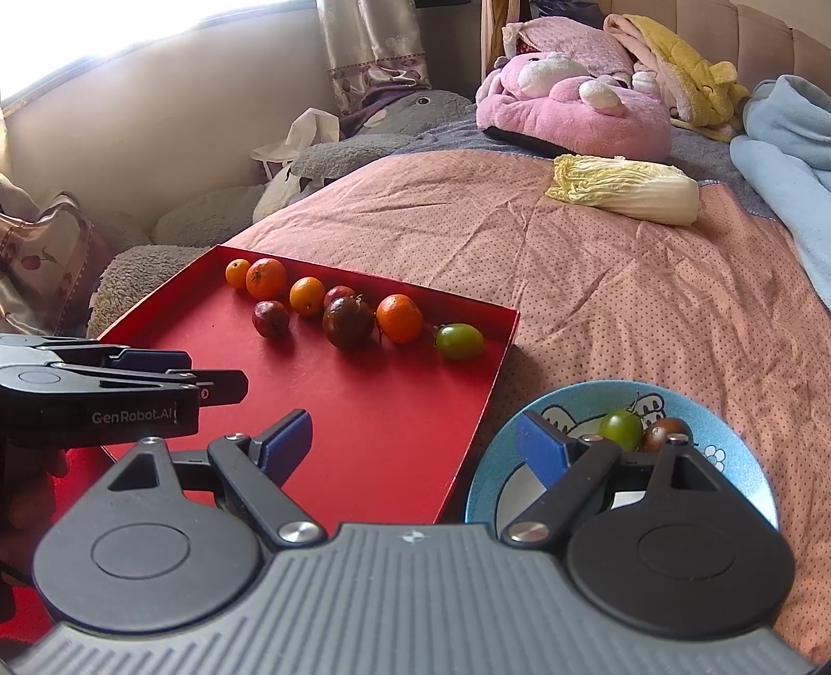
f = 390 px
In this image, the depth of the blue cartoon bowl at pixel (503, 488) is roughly 8 in.
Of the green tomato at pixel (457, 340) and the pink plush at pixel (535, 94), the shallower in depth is the green tomato.
